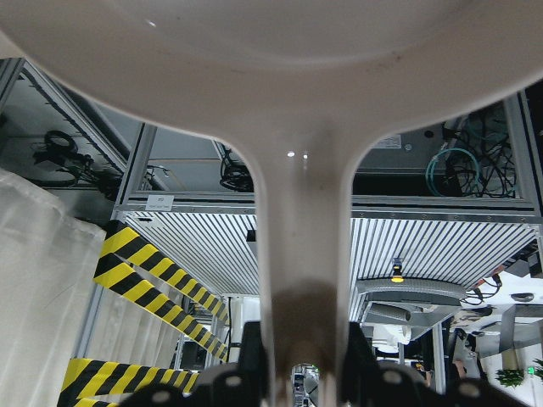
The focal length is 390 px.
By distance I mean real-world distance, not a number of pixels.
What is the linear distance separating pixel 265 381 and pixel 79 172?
99.29 inches

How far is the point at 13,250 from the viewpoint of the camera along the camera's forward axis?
1525mm

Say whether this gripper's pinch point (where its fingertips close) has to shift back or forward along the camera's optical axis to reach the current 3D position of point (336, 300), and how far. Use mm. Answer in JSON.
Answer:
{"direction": "back", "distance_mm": 20}

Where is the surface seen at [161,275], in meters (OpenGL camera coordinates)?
(-0.397, -0.252, -1.409)

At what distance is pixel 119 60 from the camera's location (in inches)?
5.75

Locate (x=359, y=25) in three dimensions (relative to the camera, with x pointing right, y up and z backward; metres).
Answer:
(0.037, 0.076, -0.167)

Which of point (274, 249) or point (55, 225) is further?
point (55, 225)

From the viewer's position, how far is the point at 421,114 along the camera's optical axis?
0.14 m

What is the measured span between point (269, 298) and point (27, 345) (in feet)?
6.02

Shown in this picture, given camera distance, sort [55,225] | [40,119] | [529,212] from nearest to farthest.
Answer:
1. [529,212]
2. [55,225]
3. [40,119]

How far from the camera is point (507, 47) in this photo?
5.42 inches

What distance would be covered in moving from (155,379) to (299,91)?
1.41 meters

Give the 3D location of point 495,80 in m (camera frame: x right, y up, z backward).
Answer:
(0.076, 0.043, -0.134)

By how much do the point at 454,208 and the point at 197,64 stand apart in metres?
0.97

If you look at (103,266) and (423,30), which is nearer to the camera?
(423,30)

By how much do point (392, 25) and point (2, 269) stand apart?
172.5 cm

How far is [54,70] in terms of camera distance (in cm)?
12.6

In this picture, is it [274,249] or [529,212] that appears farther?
[529,212]

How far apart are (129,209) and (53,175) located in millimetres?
1652

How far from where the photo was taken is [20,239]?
61.37 inches

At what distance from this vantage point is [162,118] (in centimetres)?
13.8

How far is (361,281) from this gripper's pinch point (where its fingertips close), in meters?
1.47

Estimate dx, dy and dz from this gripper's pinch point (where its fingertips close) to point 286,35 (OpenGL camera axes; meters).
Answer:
(-0.006, 0.133, -0.013)

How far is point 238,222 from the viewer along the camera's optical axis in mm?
1148

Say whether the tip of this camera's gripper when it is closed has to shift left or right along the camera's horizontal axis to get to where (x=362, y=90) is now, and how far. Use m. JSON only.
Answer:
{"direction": "right", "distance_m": 0.025}

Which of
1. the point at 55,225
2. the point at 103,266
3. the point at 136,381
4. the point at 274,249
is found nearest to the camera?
the point at 274,249

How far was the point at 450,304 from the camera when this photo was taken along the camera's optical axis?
1527 mm
